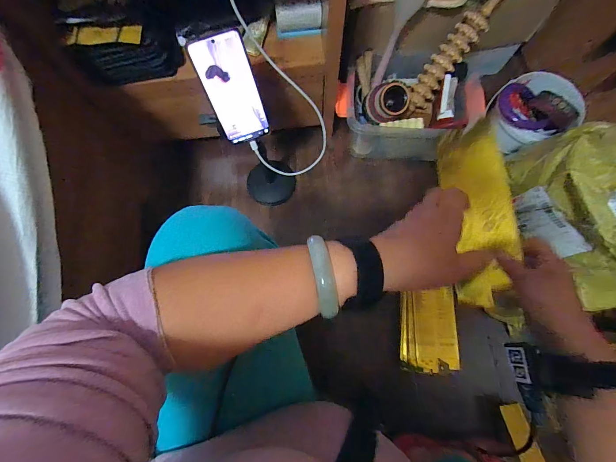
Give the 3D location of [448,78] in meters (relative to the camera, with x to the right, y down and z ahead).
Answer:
(0.279, -0.302, 0.599)

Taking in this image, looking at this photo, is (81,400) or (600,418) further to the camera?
(600,418)

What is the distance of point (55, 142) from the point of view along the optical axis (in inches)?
19.53

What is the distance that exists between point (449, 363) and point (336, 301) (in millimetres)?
498

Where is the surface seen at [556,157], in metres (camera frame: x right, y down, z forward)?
(0.389, -0.114, 0.473)

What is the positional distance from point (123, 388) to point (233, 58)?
422 mm

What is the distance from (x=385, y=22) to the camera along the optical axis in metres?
0.58

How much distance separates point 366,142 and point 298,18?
312mm

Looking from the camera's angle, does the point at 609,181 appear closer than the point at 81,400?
No

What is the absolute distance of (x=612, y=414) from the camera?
0.27 meters

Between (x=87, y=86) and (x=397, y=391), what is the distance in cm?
82.9

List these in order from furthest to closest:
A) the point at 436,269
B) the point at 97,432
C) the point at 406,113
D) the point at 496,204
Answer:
the point at 406,113
the point at 496,204
the point at 436,269
the point at 97,432

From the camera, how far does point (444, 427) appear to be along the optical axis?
0.62m

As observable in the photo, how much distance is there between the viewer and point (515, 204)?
53.3 cm

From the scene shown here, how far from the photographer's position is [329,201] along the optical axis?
0.74m

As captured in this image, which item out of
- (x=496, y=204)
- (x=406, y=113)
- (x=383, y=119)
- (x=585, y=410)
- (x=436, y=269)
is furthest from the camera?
(x=406, y=113)

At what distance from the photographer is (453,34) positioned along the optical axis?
0.59 m

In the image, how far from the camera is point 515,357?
348 mm

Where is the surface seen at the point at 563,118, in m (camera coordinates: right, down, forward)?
(0.508, -0.224, 0.601)

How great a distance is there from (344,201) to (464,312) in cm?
35.6

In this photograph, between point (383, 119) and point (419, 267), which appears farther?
point (383, 119)

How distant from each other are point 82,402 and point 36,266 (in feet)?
1.04

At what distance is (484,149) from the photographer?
44.0 cm
